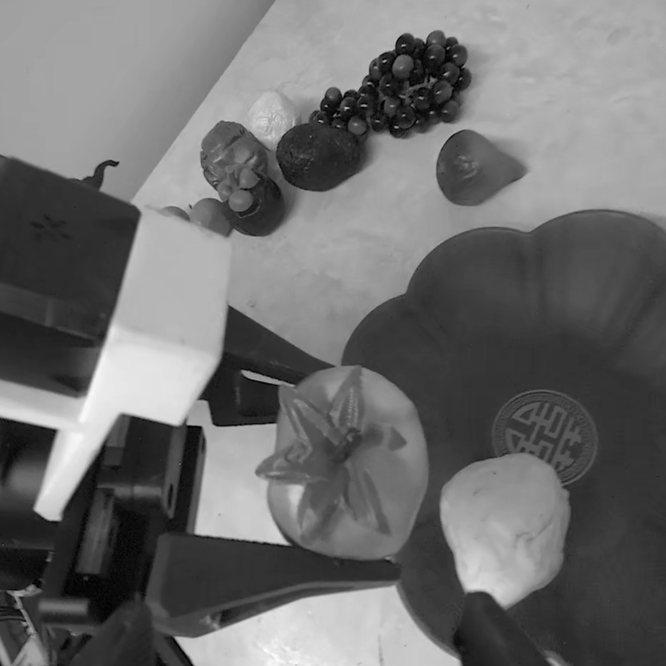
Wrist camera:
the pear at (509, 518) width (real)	6.7 cm
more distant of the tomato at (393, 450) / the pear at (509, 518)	The pear
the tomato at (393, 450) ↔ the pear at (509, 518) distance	14.1 cm
